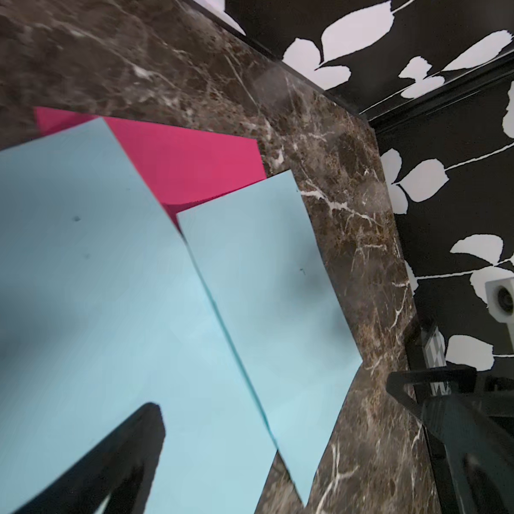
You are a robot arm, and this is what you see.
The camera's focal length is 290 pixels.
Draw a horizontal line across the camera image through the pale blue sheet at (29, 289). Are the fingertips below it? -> yes
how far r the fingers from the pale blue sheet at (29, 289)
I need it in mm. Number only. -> 111
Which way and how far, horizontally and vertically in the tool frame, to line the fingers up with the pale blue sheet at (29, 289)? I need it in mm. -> left 104 / up 25
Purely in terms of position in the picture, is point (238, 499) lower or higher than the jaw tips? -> lower
